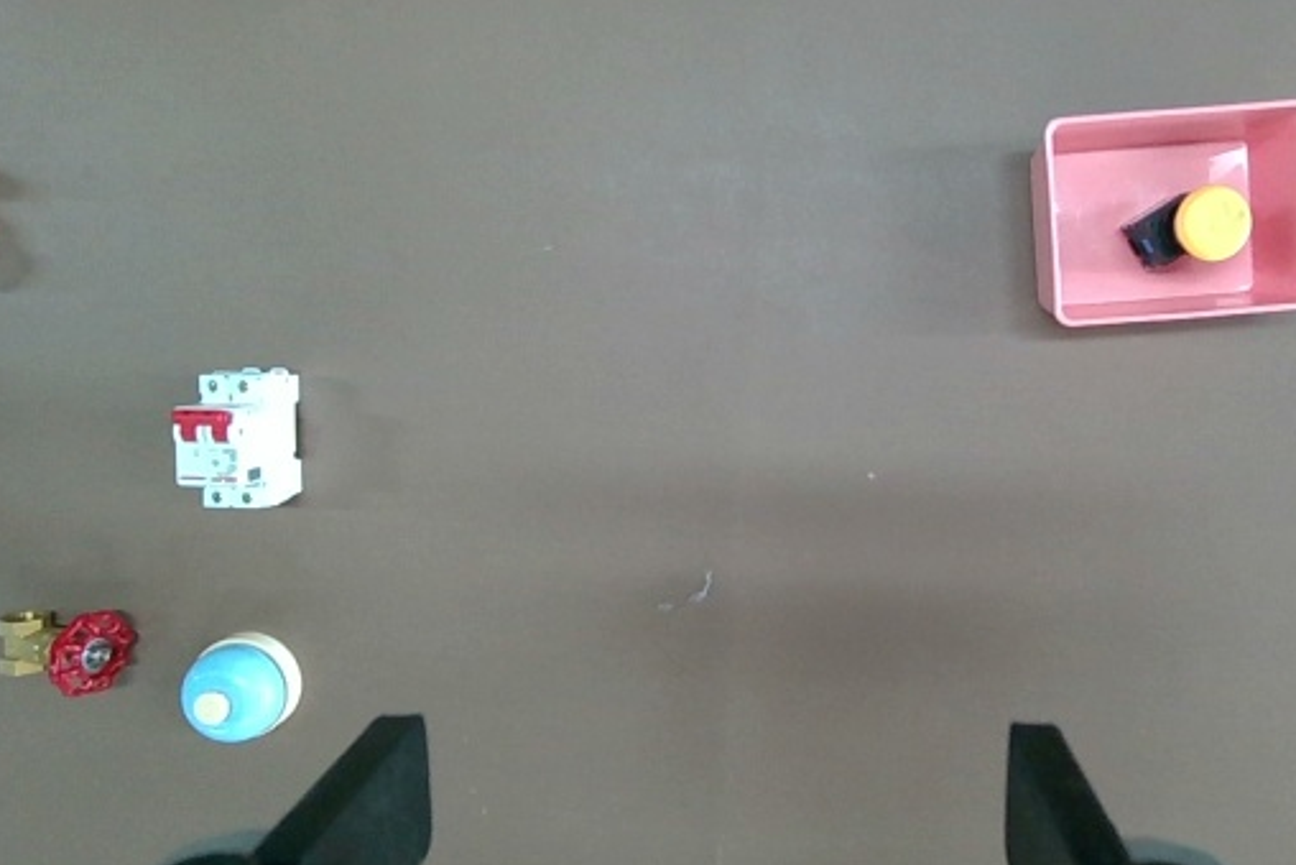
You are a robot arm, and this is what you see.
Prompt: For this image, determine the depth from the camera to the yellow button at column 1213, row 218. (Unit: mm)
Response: 502

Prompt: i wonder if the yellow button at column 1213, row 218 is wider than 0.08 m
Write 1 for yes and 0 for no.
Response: 0

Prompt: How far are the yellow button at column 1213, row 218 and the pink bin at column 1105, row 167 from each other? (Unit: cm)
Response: 9.3

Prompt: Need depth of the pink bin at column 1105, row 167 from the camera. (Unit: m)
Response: 0.579

